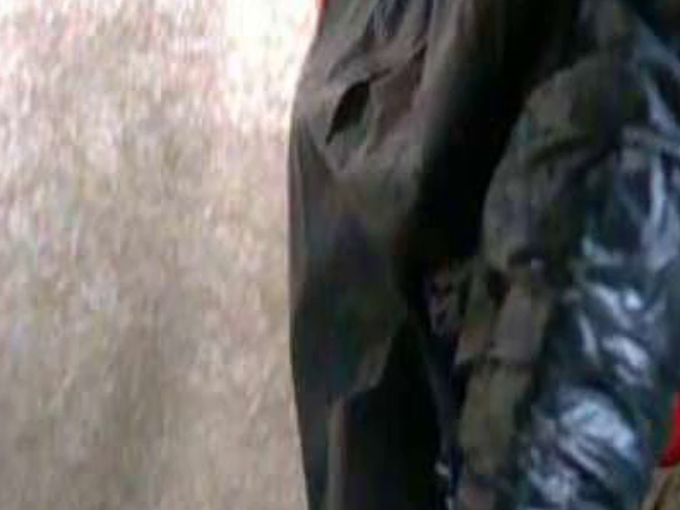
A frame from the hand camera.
How much farther into the scene does the surface at x=149, y=100 lie than the surface at x=74, y=305?
a. 5.1 centimeters
b. 3.6 centimeters
c. 7.3 centimeters
a
Where along the depth axis is the surface at x=245, y=373, counting from the camera?
a. 20.4 centimeters
b. 56.7 centimeters
c. 34.0 centimeters
c
Which is the more faraway one, the surface at x=155, y=401 or the surface at x=403, y=240?
a. the surface at x=155, y=401
b. the surface at x=403, y=240
a
Can you tell how far the surface at x=278, y=108 is from the camera?
a. 12.4 centimeters
b. 40.1 centimeters
c. 22.3 centimeters
d. 6.9 centimeters
b
Estimate the distance between the camera and the surface at x=357, y=425.
a. 12.4 centimeters
b. 8.2 centimeters
a
